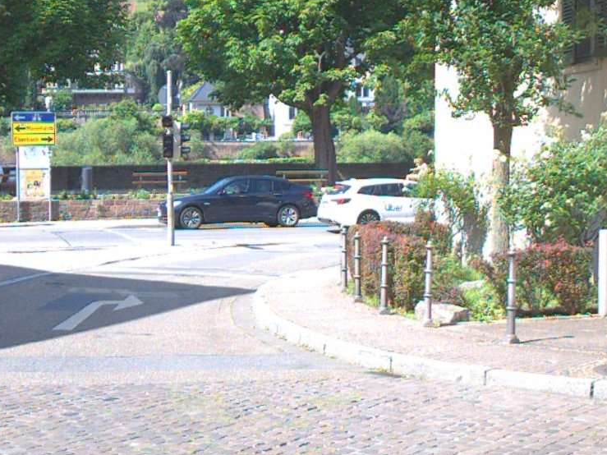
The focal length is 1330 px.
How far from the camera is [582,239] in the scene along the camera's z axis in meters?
16.2

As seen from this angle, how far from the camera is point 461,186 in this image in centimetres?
2262

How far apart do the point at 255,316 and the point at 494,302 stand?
11.1 feet

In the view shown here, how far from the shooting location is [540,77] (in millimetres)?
17248

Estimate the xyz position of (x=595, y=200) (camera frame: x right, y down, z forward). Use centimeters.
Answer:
(331, -29, 1567)

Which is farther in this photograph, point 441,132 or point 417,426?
point 441,132

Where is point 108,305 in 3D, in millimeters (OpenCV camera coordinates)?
(-2726, 1054, 18450)

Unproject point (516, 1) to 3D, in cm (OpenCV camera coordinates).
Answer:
(260, -265, 1678)

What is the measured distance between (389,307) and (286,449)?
27.1ft

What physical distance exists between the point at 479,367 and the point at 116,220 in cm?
3186

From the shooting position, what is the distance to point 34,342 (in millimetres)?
14203

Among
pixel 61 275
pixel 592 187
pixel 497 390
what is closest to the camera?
pixel 497 390

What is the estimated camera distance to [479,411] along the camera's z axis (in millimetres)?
9836

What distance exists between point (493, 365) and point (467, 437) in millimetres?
3160

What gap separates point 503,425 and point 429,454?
1404 mm

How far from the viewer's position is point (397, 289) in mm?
16805

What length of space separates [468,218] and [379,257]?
651 cm

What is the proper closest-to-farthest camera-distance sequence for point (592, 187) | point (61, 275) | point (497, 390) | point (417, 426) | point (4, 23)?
1. point (417, 426)
2. point (497, 390)
3. point (592, 187)
4. point (61, 275)
5. point (4, 23)

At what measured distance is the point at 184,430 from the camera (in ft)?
28.8

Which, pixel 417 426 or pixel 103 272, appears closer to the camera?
pixel 417 426

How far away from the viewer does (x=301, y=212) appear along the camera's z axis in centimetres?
4133

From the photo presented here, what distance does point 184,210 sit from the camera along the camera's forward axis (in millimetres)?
40181

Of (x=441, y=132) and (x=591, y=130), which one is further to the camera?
(x=441, y=132)
